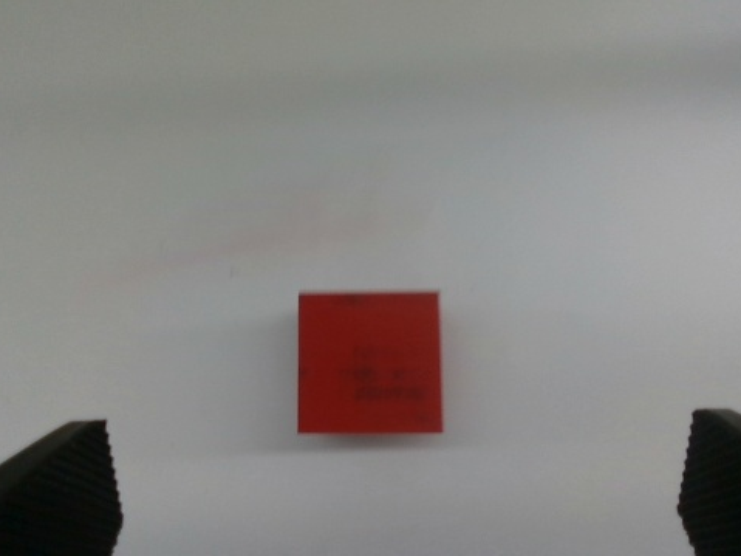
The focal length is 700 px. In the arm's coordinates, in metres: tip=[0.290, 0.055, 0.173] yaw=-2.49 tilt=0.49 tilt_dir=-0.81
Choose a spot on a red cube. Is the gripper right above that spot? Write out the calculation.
Red cube: at (370, 363)
Going straight down, the gripper lands at: (417, 411)
Offset right in the image: about -0.018 m
Offset up in the image: about 0.018 m
Image right, in the arm's axes = (cos(yaw), sin(yaw)) = (cos(-2.49), sin(-2.49)) = (-0.795, -0.606)
Image up, in the arm's axes = (-sin(yaw), cos(yaw)) = (0.606, -0.795)
Move = offset right * image right + offset up * image up = -0.018 * (-0.795, -0.606) + 0.018 * (0.606, -0.795) = (0.025, -0.003) m
Goal = tip + move = (0.290, 0.055) + (0.025, -0.003) = (0.315, 0.052) m
Length of the move = sqrt(0.025^2 + (-0.003)^2) = 0.025 m
Lined up (within 0.02 m)? 0.025 >= 0.02, so no
